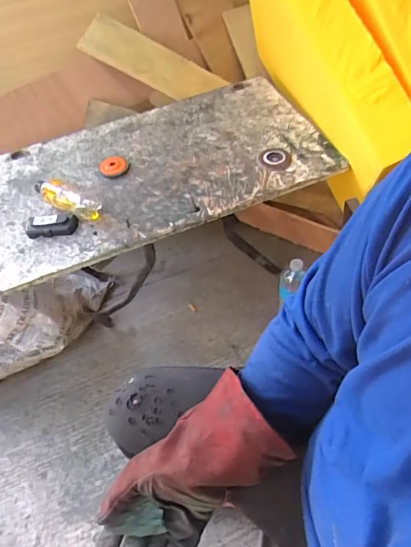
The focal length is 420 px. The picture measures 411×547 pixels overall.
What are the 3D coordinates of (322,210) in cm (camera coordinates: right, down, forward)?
(36.6, -19.7, 131.9)

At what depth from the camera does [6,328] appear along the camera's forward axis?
110.8cm

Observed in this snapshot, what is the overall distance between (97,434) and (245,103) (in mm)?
972

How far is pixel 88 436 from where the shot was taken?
1098 mm

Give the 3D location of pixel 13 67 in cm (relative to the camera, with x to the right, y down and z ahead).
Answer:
(-62.0, -66.9, 137.0)

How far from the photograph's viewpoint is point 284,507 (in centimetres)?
51.4

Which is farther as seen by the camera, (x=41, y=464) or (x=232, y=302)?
(x=232, y=302)

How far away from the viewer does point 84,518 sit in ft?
3.221

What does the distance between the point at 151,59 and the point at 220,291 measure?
721 mm

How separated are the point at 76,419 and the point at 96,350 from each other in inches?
8.01

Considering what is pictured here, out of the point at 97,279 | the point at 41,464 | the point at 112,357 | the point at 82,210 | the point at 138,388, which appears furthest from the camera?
the point at 97,279

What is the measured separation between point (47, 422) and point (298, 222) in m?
0.911

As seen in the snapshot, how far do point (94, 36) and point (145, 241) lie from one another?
0.704m

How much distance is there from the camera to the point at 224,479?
1.530ft

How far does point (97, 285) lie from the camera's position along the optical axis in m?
1.380

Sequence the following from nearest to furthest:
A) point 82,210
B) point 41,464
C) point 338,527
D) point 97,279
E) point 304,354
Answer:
point 338,527, point 304,354, point 82,210, point 41,464, point 97,279

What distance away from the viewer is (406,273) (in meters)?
0.280

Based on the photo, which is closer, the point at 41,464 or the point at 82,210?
the point at 82,210

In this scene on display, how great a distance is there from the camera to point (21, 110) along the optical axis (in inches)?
47.50

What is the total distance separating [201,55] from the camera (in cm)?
140.3

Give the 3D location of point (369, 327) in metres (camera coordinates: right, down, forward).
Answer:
(0.125, 0.041, 0.322)

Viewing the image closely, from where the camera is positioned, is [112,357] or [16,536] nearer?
[16,536]

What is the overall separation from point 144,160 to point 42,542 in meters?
0.921
